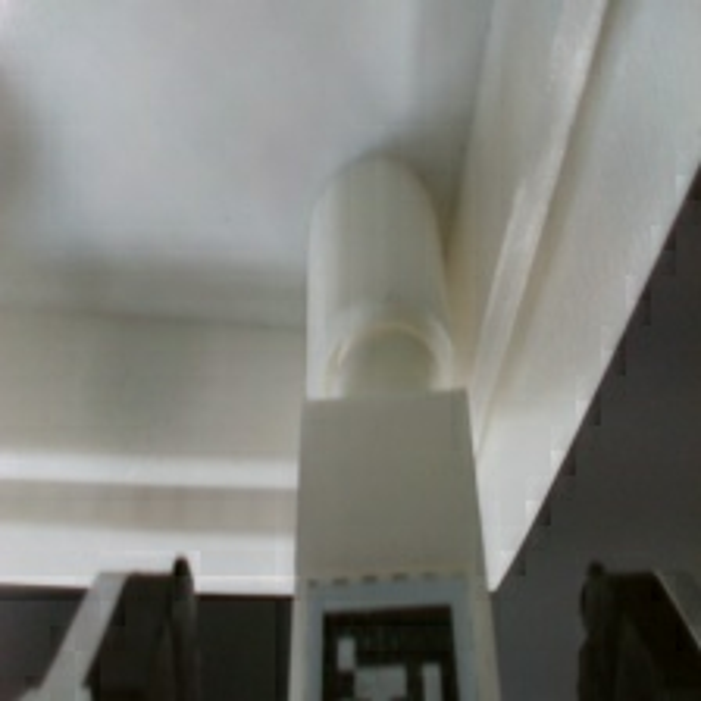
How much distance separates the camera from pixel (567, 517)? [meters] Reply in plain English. It's 0.190 m away.
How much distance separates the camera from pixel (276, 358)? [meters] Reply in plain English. It's 0.127 m away.
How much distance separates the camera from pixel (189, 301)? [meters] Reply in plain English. It's 0.124 m away.
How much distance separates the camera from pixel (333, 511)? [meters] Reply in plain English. It's 0.079 m away.
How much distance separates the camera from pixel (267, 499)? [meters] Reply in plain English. It's 0.126 m away.
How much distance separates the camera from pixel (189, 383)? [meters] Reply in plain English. It's 0.121 m away.
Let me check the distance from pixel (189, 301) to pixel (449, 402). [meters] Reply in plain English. Somewhere around 0.071 m.
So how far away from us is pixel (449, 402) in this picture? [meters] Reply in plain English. Looks like 0.085 m.
